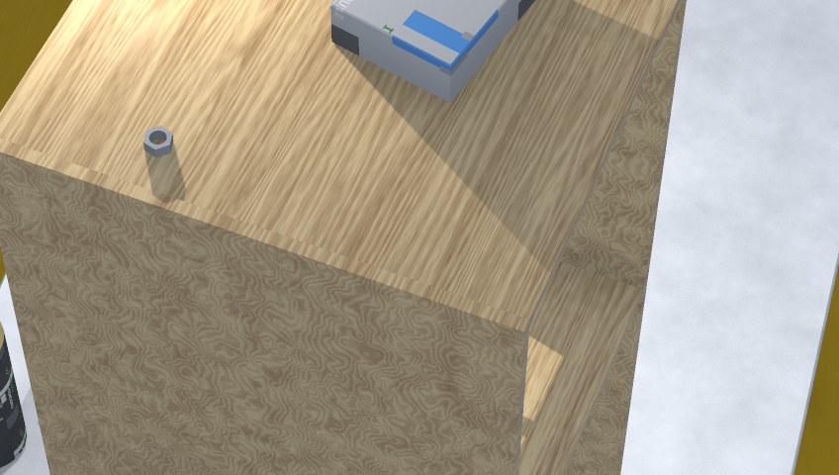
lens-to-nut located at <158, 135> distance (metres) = 1.23
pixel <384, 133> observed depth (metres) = 1.24
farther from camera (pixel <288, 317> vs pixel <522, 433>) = pixel <522, 433>
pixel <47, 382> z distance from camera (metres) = 1.40
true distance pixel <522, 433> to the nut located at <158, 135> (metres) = 0.33
